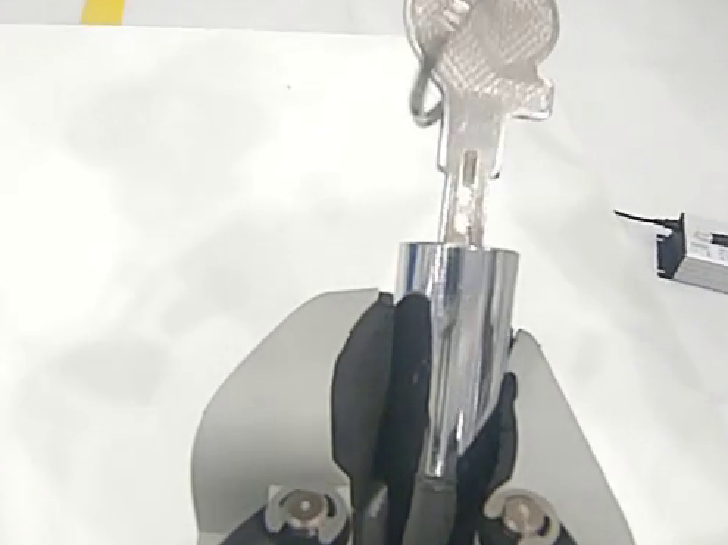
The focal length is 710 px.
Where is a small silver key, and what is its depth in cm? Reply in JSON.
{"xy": [480, 31], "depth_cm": 11.4}
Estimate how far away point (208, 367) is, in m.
0.377
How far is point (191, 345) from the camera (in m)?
0.385
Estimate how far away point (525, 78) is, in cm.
11.4
